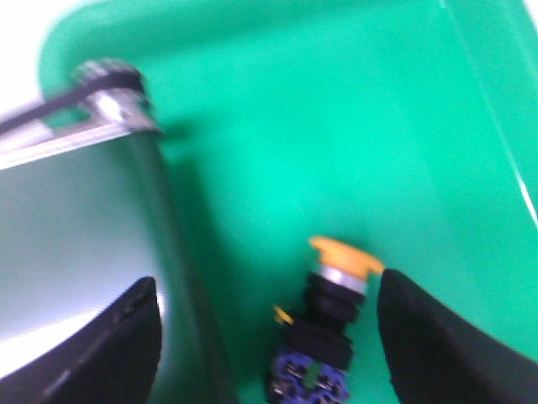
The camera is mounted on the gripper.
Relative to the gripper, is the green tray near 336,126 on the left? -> Nope
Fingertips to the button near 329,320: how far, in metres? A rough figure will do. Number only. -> 0.08
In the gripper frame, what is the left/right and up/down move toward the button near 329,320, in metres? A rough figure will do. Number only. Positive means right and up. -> [0.03, -0.05]
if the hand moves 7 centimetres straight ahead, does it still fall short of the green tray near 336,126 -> Yep
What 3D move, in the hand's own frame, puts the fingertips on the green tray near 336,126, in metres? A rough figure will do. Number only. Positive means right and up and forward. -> [0.04, 0.02, 0.14]
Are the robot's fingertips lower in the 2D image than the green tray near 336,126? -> Yep
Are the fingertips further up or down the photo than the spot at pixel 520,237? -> Down
